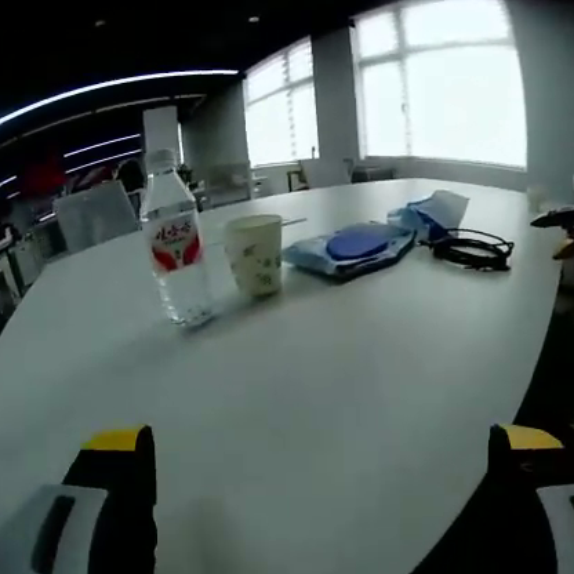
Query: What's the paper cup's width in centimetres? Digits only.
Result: 6.0
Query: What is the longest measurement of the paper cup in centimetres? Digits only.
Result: 9.7
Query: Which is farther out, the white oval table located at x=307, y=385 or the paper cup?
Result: paper cup
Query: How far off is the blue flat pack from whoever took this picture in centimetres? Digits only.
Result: 42.9
